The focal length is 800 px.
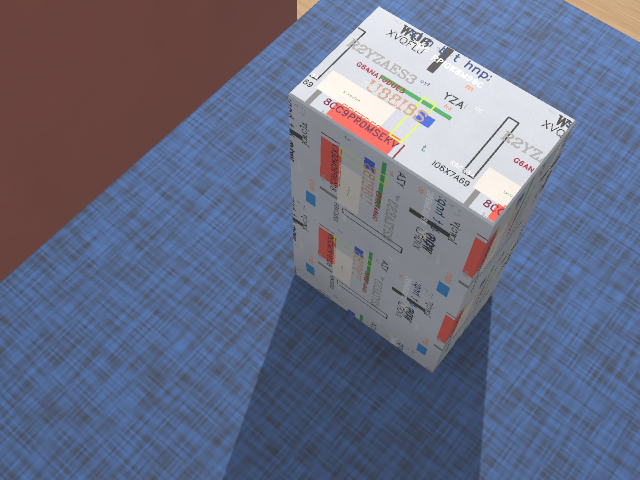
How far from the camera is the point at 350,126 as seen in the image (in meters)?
0.308

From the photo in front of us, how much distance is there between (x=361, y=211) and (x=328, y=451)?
0.450 feet

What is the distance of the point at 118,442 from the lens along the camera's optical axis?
16.19 inches

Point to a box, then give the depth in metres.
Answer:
(413,181), 0.302 metres

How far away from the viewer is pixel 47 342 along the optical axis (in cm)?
43.7

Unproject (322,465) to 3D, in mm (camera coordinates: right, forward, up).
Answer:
(1, 407, -115)

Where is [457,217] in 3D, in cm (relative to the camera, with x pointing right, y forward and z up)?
(5.2, 30.0, 0.8)

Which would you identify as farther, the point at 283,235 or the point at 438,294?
the point at 283,235

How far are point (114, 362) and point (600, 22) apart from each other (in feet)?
1.294

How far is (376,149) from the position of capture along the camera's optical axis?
304 mm

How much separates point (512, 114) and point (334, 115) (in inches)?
2.74

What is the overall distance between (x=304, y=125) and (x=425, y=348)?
14.7 centimetres

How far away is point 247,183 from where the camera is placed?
48.7cm

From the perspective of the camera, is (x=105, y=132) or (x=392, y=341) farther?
(x=105, y=132)

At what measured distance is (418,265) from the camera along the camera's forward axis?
0.349 metres

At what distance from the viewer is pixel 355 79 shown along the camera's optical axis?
319mm

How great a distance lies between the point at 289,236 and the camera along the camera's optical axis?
47.0cm

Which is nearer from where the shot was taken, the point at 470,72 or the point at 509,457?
the point at 470,72
